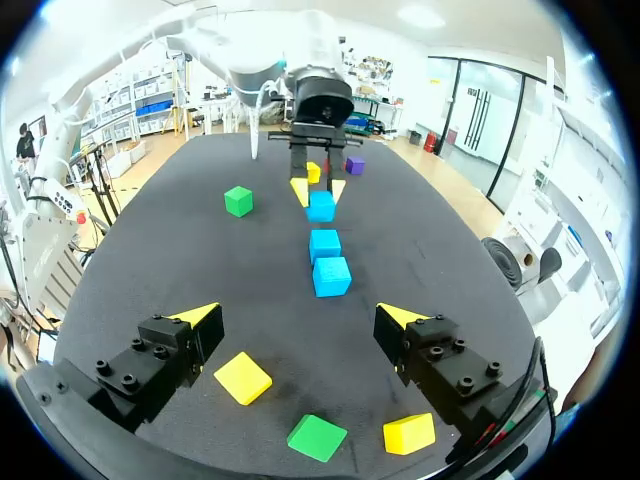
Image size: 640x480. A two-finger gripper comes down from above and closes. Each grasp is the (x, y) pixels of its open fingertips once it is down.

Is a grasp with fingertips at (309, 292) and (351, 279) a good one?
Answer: Yes

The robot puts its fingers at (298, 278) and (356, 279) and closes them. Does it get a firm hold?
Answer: Yes

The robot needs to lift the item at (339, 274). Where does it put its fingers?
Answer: [[304, 283], [352, 280]]

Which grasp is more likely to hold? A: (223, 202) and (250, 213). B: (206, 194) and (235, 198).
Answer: A

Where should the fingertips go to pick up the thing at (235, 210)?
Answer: [[223, 203], [256, 208]]

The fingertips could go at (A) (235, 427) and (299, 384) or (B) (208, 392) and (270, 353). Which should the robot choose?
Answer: B

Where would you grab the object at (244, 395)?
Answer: [[225, 359], [271, 405]]

